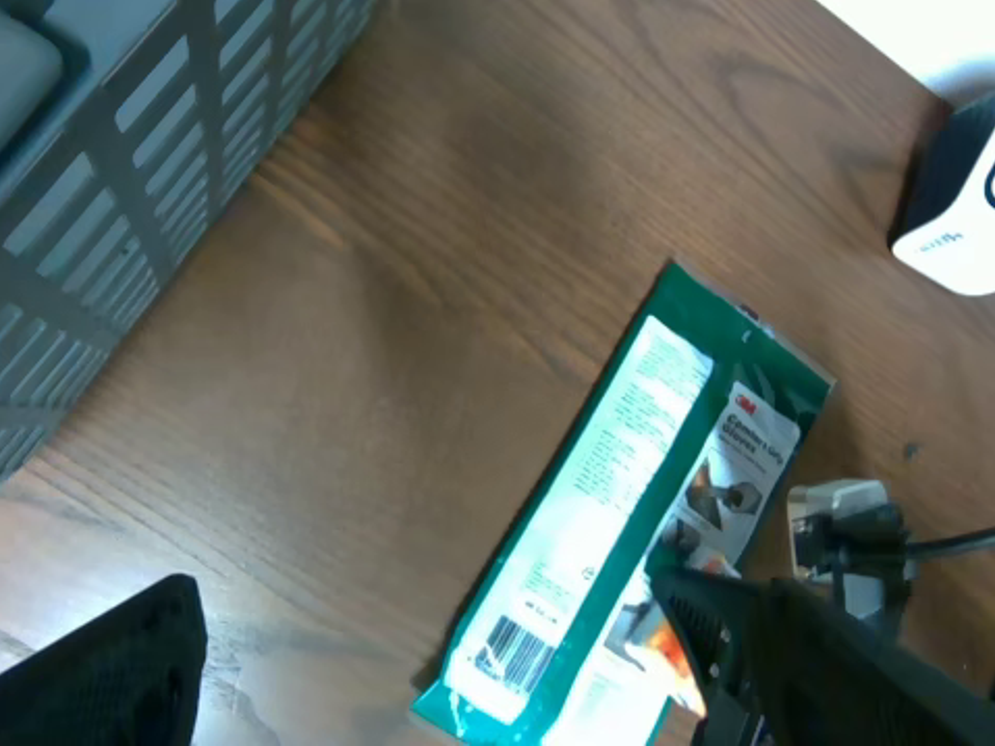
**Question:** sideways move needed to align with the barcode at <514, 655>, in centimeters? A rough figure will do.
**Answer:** right: 2 centimeters

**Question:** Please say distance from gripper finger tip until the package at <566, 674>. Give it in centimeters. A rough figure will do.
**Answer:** around 30 centimeters

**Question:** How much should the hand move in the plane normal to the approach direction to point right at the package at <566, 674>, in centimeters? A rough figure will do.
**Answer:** right: 5 centimeters, then down: 24 centimeters

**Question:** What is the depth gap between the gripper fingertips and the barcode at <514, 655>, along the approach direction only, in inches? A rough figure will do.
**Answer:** around 7 inches

